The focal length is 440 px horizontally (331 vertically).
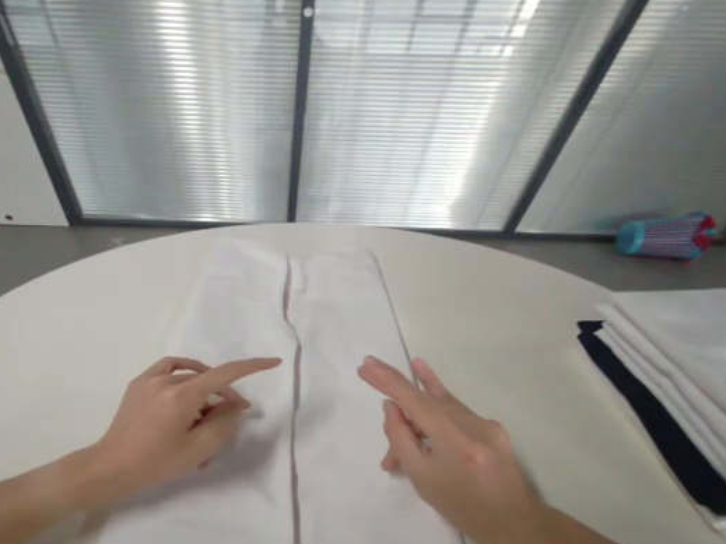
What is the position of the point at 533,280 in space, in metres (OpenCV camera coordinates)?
(0.217, 0.021, 0.653)

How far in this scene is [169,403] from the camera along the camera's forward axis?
0.765 feet

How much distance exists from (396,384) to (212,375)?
0.368 feet

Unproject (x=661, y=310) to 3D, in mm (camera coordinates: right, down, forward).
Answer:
(228, 45, 402)

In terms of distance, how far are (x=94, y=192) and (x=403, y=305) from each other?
348.4 cm

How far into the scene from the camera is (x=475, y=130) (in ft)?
24.31

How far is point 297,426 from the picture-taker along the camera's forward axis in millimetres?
324

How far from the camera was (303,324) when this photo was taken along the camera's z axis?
0.46 m

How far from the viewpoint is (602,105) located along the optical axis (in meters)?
2.38

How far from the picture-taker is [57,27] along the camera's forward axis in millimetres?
3213

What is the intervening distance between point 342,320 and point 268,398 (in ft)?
0.51

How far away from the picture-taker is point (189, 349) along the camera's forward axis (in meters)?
0.39

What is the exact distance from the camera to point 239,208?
243.04 inches

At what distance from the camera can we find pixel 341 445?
0.32 meters

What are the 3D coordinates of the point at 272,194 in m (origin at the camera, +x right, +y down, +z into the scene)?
(-1.163, -1.265, 5.737)
